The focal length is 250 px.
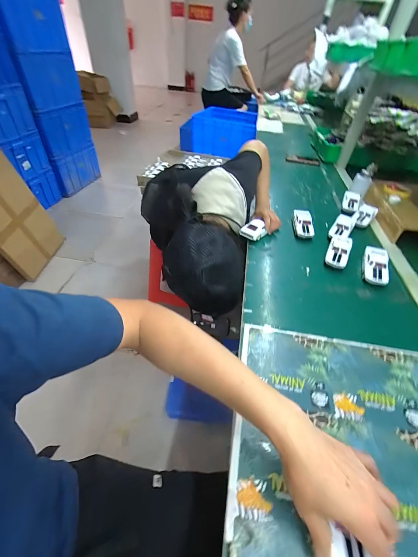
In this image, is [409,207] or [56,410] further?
[56,410]

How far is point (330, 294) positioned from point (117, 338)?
49.0cm

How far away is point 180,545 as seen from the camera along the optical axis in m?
0.427

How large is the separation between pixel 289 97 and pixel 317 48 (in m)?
0.377

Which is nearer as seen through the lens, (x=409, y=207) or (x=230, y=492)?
(x=230, y=492)

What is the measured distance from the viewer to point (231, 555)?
274 millimetres

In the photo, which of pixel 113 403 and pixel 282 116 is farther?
pixel 282 116

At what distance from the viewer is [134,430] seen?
101.3 cm

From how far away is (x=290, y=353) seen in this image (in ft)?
1.520

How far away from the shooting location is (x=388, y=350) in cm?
47.5

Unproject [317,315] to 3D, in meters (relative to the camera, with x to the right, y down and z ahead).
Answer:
(0.235, 0.079, 0.533)

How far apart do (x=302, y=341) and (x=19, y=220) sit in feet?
6.374

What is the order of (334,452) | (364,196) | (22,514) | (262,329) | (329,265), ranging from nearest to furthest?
(334,452)
(22,514)
(262,329)
(329,265)
(364,196)

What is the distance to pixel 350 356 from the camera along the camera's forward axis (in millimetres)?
463

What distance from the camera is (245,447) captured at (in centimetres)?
35.3

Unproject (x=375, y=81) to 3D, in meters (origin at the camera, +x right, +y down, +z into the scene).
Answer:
(0.633, -0.748, 0.934)

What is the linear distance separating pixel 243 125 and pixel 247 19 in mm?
716

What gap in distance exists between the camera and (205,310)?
1.988 ft

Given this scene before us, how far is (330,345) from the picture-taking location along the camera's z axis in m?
0.480

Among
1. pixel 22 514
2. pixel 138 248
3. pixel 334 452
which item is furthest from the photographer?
pixel 138 248

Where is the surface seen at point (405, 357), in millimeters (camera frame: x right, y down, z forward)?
(374, 151, 465)

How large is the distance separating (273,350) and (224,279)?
0.167 m

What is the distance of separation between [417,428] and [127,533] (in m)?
0.484
